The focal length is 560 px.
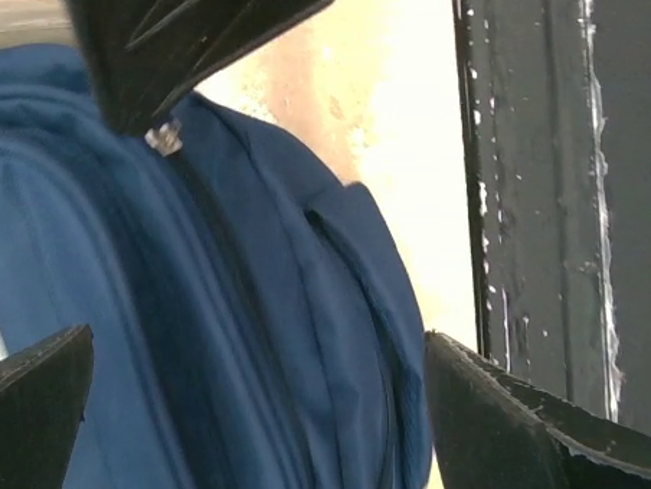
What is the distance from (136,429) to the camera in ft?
0.600

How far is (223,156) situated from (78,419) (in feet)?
0.374

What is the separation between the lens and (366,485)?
224 millimetres

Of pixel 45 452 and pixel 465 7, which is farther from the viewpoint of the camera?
pixel 465 7

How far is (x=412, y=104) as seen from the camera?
315 mm

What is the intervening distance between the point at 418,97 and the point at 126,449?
23.2 cm

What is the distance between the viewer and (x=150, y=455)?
0.603ft

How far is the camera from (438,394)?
130mm

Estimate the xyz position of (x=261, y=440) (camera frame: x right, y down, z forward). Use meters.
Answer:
(-0.023, 0.070, 0.197)

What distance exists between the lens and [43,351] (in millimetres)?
115

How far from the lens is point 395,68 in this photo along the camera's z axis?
315mm

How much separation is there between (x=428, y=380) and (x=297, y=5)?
0.094m

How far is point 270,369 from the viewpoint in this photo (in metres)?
0.206

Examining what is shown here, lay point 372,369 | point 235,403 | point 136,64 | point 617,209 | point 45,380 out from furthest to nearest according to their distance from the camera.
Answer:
point 617,209 → point 372,369 → point 235,403 → point 136,64 → point 45,380

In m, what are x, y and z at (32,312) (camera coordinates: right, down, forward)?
(-0.098, 0.023, 0.180)

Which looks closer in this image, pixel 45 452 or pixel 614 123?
pixel 45 452

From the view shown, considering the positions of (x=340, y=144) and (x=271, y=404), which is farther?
(x=340, y=144)

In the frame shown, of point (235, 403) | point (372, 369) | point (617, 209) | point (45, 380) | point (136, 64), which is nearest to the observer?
point (45, 380)

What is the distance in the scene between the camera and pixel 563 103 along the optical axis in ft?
1.015

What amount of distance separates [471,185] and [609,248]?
7.9 cm

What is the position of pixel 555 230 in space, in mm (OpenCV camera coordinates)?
(123, -8, 310)

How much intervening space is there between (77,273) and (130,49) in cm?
8.1

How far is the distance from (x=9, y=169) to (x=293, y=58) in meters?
0.181
